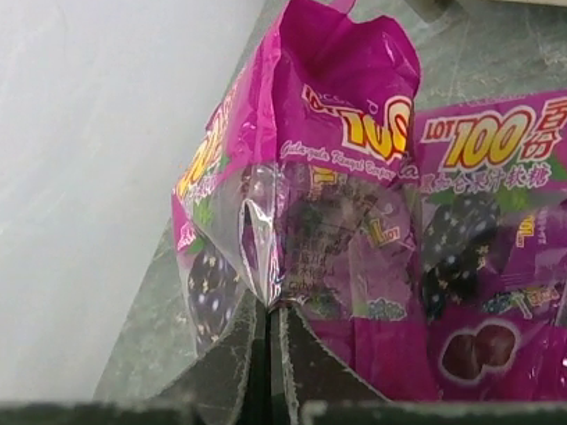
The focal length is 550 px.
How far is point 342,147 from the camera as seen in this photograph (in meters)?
0.141

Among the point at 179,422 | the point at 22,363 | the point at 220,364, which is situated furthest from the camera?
the point at 22,363

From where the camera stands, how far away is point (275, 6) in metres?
0.657

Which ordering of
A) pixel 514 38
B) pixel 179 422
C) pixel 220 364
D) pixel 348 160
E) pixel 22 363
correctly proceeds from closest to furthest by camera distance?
pixel 179 422 → pixel 220 364 → pixel 348 160 → pixel 514 38 → pixel 22 363

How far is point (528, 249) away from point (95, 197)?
555 millimetres

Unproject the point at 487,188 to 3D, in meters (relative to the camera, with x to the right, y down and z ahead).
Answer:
(0.086, -0.010, 0.230)

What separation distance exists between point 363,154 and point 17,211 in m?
0.562

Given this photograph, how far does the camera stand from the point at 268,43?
144 millimetres

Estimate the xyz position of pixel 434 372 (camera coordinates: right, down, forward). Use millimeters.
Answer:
(60, 64, 216)

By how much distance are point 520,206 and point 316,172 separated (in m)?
0.112

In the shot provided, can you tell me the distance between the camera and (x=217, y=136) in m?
0.154

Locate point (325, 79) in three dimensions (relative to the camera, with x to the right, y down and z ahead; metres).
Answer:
(0.012, -0.037, 0.153)

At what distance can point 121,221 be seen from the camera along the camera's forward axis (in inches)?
26.43

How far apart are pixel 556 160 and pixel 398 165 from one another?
89 mm

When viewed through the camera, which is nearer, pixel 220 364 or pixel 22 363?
pixel 220 364

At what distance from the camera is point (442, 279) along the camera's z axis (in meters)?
0.230

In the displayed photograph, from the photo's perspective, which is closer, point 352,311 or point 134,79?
point 352,311

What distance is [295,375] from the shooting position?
8.6cm

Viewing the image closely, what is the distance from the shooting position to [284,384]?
0.084 metres

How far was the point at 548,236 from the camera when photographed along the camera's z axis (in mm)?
194

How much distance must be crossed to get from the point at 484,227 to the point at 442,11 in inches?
9.01

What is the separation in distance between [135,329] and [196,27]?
40.1cm
